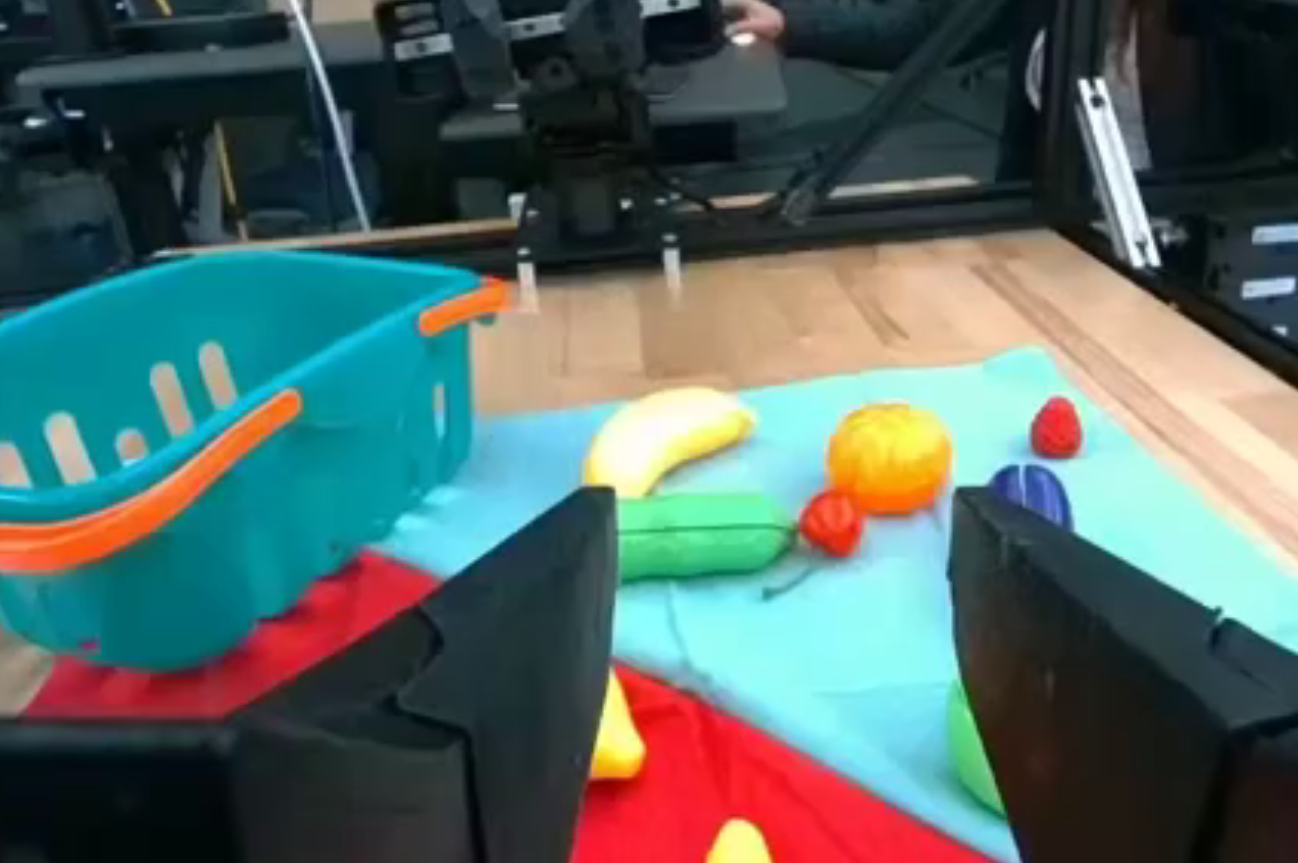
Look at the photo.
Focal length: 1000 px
The depth of the purple eggplant at (1027, 475) is 37.4 centimetres.
The orange pumpkin at (889, 457) is roughly 5.0 centimetres across.
The picture puts the orange pumpkin at (889, 457) at a depth of 40.6 centimetres.
